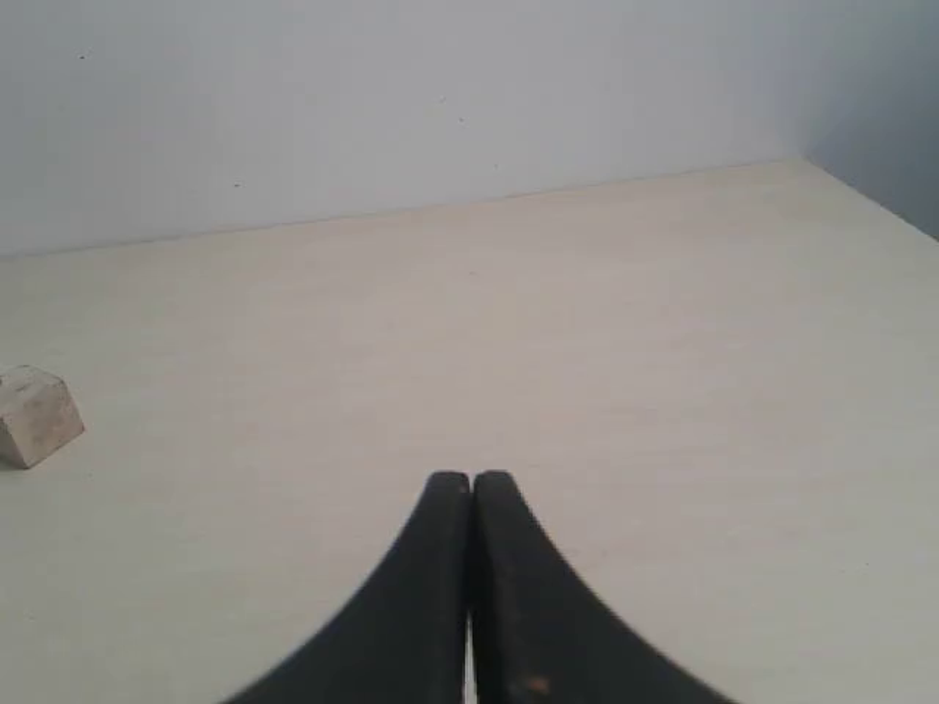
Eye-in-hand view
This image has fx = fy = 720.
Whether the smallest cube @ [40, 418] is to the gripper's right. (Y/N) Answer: N
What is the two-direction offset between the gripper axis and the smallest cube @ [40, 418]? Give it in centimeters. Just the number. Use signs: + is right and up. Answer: -24.0, -12.4
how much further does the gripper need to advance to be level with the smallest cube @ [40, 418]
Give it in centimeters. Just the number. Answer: 27.2
